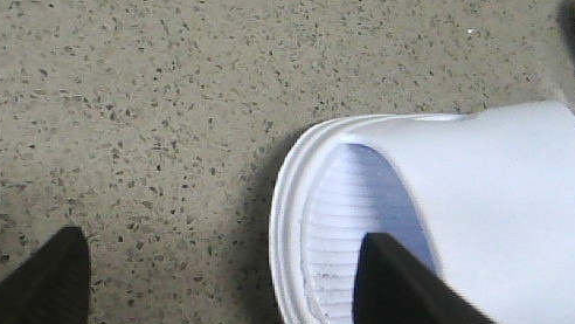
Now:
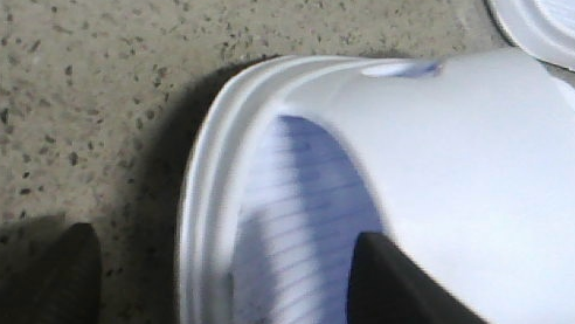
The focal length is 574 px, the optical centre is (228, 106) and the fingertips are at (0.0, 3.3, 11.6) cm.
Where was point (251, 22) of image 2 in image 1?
[336, 94]
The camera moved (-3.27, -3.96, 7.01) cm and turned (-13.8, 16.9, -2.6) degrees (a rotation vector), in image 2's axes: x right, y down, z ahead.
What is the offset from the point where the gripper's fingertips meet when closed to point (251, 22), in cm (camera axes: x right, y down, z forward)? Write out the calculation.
Same point in image 1: (336, 94)
Lens distortion: small
With the camera's turn undone = (336, 94) rotated by (13.8, -16.9, 2.6) degrees = (169, -47)
Shift in x = 169 - 251 = -82 px
Pixels from centre = 169 - 228 = -59 px
Depth = (focal length × move right - pixels from centre × move ahead) / shift = (574 × (-3.27) - (-59) × 7.01) / (-82) = (-1876.98 - (-413.59)) / (-82) = -1463.39 / (-82) = 17.8 cm
Right of the camera = (x - centre x) × depth / focal length = (251 - 228) × 17.8 / 574 = 0.7 cm
Down from the camera = (y - centre y) × depth / focal length = (22 - 106) × 17.8 / 574 = -2.6 cm
Offset = (right, down, depth) - fingertips = (0.7, -2.6, 17.8) - (0.0, 3.3, 11.6) = (0.7, -5.9, 6.2) cm
Would closing now pinch that exact spot? no
